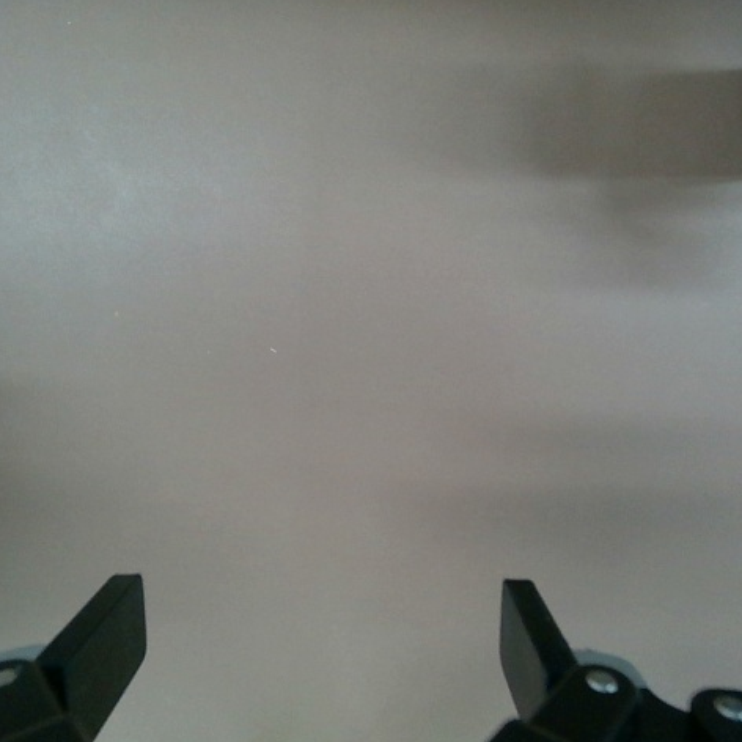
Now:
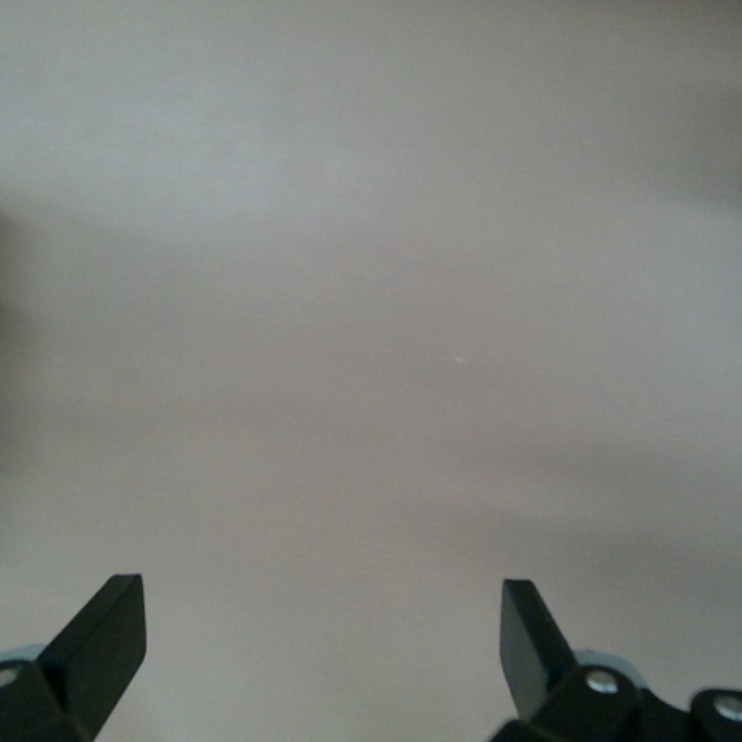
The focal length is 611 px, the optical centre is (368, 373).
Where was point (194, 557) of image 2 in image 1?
[51, 588]
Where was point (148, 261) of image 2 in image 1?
out of view
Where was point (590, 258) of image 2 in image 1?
[376, 237]
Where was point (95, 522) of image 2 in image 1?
out of view
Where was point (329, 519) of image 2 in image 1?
[178, 525]
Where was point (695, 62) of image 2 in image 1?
[436, 45]
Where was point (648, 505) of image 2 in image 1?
[472, 458]
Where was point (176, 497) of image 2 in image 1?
[22, 531]
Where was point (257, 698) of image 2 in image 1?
[140, 716]
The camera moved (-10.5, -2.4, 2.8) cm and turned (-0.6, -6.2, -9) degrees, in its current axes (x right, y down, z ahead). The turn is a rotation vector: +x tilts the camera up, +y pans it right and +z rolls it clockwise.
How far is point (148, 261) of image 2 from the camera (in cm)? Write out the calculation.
Same point in image 1: out of view, so can't triangulate
Depth by eye ≈ 57.1 cm
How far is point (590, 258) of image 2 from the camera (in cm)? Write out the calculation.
Same point in image 1: (376, 237)
Lens distortion: small
Corrected for the turn = (376, 237) rotated by (0.6, 6.2, 9) degrees = (464, 237)
Shift in x = 464 − 590 = -126 px
Pixels from centre = 464 − 368 = 96 px
Depth = (focal length × move right − pixels from centre × move ahead) ÷ shift = (611 × (-10.5) − 96 × 2.8) ÷ (-126) = (-6415.5 − 268.8) ÷ (-126) = -6684.3 ÷ (-126) = 53.1 cm
